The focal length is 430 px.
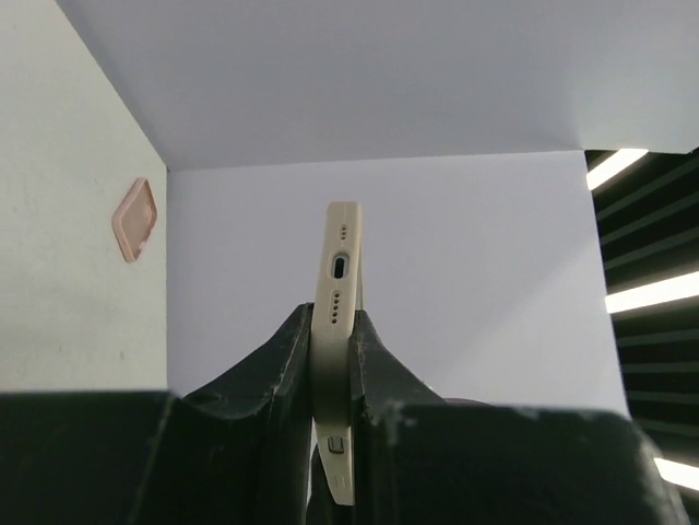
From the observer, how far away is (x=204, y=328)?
817mm

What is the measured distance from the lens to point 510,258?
0.92 m

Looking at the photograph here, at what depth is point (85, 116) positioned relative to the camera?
52.9cm

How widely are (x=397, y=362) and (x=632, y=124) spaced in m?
1.03

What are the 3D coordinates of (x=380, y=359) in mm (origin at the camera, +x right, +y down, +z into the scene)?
(7, 21, 96)

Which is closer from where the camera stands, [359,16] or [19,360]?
[19,360]

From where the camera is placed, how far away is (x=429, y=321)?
0.87 metres

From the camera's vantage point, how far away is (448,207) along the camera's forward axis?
3.058ft

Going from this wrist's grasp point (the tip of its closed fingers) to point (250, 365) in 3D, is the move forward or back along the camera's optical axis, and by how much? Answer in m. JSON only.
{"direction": "back", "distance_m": 0.057}

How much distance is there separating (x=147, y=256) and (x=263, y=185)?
11.59 inches

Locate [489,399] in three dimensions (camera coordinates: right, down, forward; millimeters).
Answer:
(284, 263, 851)

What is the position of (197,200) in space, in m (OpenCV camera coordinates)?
(-0.308, -0.137, 0.881)

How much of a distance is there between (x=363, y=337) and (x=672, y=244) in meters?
2.40

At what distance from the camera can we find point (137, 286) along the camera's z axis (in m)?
0.65

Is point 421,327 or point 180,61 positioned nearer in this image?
point 180,61

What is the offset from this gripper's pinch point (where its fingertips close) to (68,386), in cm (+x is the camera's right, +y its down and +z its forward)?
(-28.4, 10.6, 29.0)

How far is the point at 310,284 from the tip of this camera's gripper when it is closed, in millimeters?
715

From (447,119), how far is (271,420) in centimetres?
83.3

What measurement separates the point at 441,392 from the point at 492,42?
61.8 centimetres

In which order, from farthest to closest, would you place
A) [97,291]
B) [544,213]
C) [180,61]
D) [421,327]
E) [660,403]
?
[660,403]
[544,213]
[421,327]
[180,61]
[97,291]

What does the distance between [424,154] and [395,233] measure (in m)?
0.19

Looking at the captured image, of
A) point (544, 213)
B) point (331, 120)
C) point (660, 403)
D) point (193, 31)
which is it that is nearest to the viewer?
point (193, 31)

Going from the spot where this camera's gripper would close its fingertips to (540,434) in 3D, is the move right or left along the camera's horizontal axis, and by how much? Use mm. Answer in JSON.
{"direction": "right", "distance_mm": 20}

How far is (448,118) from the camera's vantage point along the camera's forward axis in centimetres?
81.0

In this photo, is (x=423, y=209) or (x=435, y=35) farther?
(x=423, y=209)

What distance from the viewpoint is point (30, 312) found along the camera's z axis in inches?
15.39

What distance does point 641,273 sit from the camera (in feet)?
7.18
